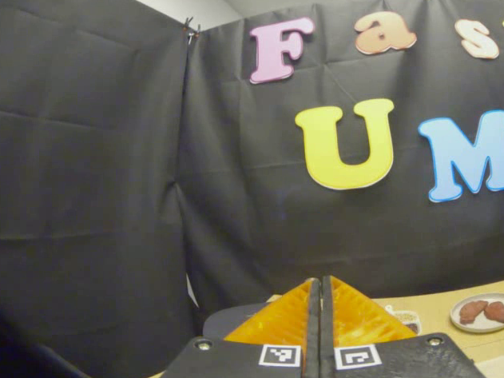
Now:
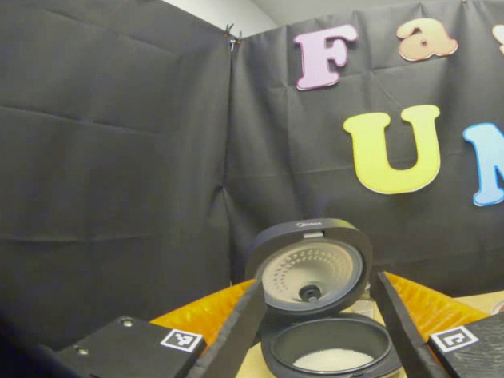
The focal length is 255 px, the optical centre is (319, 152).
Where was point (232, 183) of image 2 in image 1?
[184, 178]
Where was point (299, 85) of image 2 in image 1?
[253, 79]
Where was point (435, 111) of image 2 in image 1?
[389, 105]
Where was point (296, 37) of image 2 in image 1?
[253, 30]
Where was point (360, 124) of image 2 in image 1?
[312, 118]
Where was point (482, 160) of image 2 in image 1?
[437, 155]
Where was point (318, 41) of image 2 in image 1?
[274, 34]
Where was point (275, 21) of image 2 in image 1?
[238, 13]
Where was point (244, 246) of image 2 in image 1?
[198, 243]
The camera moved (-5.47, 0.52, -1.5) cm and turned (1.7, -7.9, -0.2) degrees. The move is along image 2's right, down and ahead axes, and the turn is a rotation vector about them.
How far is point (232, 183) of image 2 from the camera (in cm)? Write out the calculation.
Match in image 1: (184, 178)
Lens distortion: too large to triangulate
Depth by eye ≈ 109.0 cm
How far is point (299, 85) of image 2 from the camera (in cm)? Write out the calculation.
Match in image 1: (253, 79)
Lens distortion: too large to triangulate
Depth by eye ≈ 112.1 cm
